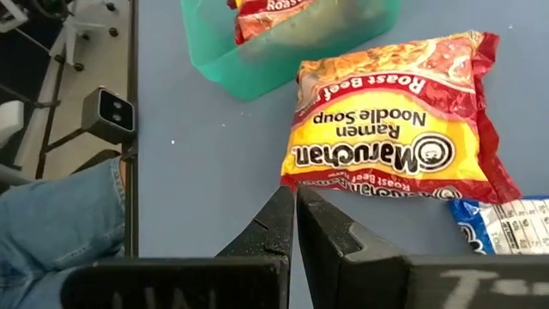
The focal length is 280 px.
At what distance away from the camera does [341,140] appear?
17.2 cm

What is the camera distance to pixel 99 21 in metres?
2.452

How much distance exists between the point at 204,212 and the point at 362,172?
0.144 m

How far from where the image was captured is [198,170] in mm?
270

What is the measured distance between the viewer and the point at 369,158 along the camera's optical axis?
16.8 centimetres

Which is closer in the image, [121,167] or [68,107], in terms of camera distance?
[121,167]

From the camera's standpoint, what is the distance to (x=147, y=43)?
39.3 cm

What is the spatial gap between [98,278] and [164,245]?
0.242 meters

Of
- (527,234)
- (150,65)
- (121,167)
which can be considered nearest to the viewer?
(527,234)

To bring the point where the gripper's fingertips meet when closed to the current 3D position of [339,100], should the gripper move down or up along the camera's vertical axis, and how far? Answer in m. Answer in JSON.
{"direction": "up", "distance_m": 0.053}

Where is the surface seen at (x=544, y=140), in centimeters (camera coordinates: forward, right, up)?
(16.9, 16.6, 0.9)

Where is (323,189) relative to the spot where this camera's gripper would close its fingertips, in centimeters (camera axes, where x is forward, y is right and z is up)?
(10.4, 2.9, -0.8)

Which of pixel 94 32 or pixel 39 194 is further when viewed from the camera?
pixel 94 32

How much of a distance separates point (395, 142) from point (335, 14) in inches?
4.46

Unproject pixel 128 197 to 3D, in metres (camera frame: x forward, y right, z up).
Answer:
(0.294, -0.151, -0.045)

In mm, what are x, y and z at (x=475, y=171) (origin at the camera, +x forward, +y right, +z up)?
(141, 103, -8)

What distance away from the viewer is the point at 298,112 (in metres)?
0.201

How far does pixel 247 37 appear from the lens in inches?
9.54

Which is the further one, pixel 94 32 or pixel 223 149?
pixel 94 32

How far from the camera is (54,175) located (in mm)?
1890

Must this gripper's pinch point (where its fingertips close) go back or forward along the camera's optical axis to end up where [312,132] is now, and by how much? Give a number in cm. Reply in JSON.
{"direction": "forward", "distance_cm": 7.2}

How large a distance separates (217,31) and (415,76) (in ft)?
0.730

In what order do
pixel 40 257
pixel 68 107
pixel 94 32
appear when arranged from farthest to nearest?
pixel 94 32 → pixel 68 107 → pixel 40 257

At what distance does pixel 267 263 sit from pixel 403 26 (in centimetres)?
26.1

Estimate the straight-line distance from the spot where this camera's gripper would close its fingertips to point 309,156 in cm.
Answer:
7.6

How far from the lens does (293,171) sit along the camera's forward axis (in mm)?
188

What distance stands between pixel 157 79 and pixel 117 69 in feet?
6.808
